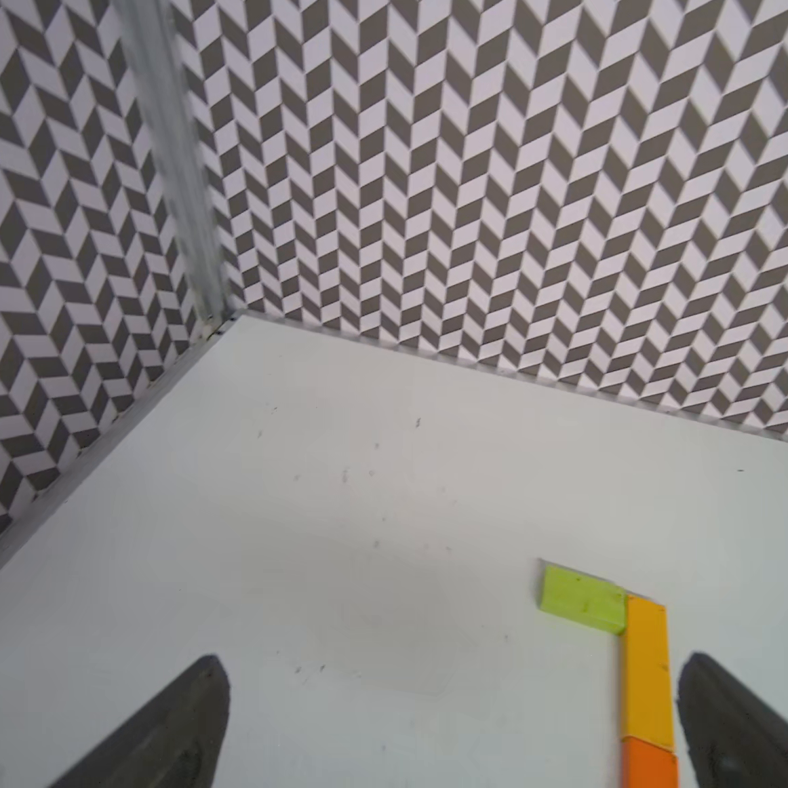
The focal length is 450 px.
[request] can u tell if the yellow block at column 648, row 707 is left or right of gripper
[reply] right
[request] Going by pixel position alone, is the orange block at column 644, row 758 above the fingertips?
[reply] no
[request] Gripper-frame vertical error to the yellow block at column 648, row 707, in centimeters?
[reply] 20.2 centimeters down
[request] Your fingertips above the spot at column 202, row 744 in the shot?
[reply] yes
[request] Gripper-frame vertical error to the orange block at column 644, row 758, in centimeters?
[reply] 20.9 centimeters down
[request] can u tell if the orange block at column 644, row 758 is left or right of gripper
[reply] right
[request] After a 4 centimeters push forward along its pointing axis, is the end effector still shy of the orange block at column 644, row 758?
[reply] yes
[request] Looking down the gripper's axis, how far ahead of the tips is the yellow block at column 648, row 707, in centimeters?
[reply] around 11.5 centimeters
